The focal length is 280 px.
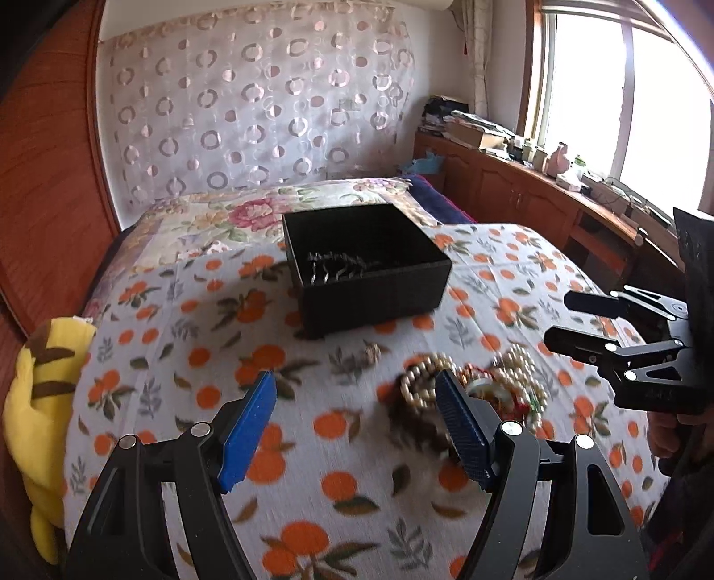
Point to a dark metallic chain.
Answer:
(339, 266)

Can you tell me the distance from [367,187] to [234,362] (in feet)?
4.067

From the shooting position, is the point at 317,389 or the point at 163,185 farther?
the point at 163,185

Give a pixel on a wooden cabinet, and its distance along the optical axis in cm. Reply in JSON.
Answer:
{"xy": [513, 183], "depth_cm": 126.2}

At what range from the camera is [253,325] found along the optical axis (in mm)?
233

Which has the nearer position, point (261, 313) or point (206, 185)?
point (261, 313)

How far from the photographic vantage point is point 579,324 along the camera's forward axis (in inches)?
9.88

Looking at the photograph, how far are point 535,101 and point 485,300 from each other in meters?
2.058

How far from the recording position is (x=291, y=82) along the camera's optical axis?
1.405 m

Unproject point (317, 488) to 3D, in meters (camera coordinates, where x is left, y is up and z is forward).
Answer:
(0.024, -0.111, 0.138)

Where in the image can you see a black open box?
(366, 268)

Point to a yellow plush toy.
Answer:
(40, 402)

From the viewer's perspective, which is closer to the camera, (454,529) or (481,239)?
(454,529)

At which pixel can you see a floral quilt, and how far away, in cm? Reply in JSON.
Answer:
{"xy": [250, 219], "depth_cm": 98.9}

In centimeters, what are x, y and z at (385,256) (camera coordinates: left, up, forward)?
(-3.3, 5.4, 31.1)

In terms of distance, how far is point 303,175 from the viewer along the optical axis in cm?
192.6

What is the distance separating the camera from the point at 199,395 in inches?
6.93

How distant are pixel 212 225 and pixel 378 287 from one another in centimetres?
99.0

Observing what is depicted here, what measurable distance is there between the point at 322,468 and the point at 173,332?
18.4 cm

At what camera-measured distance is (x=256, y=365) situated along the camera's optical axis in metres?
0.202

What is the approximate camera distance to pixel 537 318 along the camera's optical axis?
0.840 feet

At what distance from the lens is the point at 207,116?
4.427 feet
